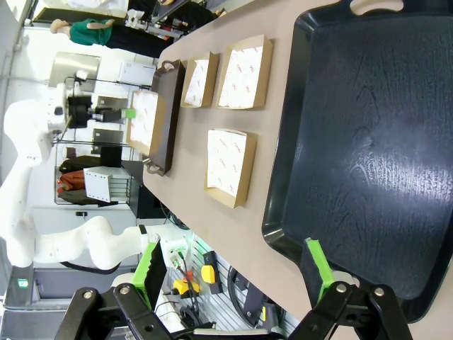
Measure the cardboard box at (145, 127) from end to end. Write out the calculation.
True span ≈ 15.4 cm
Opposite edges: (141, 153), (151, 91)
Apparent span = √((151 - 141)² + (153 - 91)²) = 63 px
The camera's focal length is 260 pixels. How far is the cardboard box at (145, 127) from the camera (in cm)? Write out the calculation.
Distance = focal length × true span / apparent span = 260 × 15.4 / 63 = 63.6 cm
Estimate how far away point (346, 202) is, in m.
0.313
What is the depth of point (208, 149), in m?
0.562
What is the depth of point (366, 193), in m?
0.290
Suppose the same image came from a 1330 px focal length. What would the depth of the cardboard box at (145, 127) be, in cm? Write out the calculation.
Distance = focal length × true span / apparent span = 1330 × 15.4 / 63 = 325.1 cm
